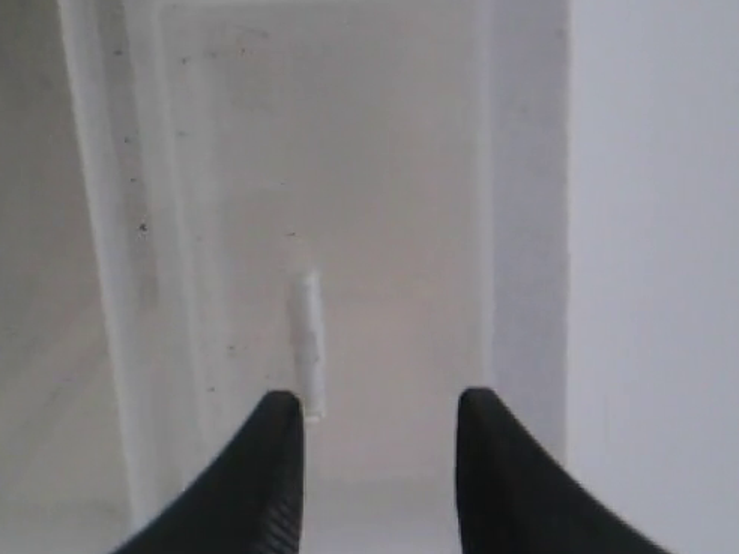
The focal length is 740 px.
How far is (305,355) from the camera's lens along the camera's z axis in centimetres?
16.6

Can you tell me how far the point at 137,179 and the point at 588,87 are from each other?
0.309 feet

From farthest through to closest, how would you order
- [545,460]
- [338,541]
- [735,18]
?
[338,541] > [735,18] > [545,460]

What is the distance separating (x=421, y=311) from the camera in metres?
0.163

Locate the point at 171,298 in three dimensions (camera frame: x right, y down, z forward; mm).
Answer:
(-44, 5, 165)

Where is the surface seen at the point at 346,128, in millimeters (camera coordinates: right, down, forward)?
(-5, -31, 155)

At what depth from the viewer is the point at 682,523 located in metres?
0.175

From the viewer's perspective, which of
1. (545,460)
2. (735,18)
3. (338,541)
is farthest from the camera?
(338,541)

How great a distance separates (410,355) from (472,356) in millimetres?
15

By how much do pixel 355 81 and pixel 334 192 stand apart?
24 mm

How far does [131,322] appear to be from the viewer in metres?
0.165

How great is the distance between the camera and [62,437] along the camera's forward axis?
0.570 ft

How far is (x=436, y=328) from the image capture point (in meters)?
0.162

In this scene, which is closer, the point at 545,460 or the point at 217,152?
the point at 545,460

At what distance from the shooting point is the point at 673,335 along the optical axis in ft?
0.530

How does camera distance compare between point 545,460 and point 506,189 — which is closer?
point 545,460

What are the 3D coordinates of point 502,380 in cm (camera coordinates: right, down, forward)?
(2.9, 2.2, 15.9)

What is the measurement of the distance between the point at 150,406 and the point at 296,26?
0.297ft

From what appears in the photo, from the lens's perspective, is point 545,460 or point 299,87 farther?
point 299,87

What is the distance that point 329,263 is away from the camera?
6.41 inches

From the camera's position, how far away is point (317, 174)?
158 millimetres

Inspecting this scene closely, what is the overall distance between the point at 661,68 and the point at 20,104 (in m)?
0.129

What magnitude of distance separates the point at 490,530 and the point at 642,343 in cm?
8.2
